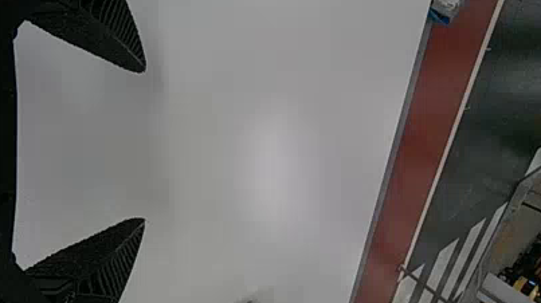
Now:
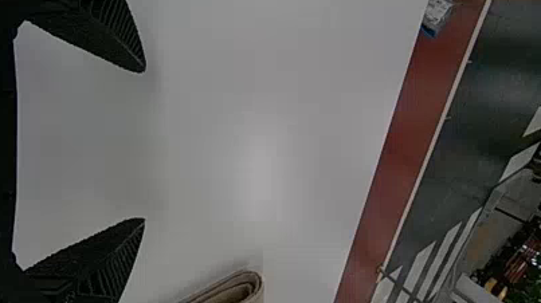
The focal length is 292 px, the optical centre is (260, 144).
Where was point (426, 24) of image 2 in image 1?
[440, 12]
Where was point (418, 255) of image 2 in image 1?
[440, 252]
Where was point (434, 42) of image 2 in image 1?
[448, 30]
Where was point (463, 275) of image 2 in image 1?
[490, 274]
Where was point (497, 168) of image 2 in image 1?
[522, 162]
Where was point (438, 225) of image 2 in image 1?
[460, 222]
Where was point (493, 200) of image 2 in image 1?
[519, 195]
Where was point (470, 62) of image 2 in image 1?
[489, 50]
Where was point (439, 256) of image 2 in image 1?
[463, 254]
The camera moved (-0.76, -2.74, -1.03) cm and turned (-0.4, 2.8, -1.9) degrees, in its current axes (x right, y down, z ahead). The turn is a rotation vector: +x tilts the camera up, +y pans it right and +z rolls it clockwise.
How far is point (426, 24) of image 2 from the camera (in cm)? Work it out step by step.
In image 1: (440, 12)
Lens distortion: small
Corrected for the turn = (440, 12) rotated by (0.4, -2.8, 1.9) degrees = (426, 19)
Parallax in y = 19 - 24 = -5 px, too small to triangulate
Depth ≈ 172.5 cm
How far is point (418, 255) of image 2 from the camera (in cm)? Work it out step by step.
In image 1: (440, 252)
Lens distortion: small
Corrected for the turn = (440, 252) rotated by (0.4, -2.8, 1.9) degrees = (417, 252)
Parallax in y = 252 - 255 = -3 px, too small to triangulate
Depth ≈ 393.0 cm
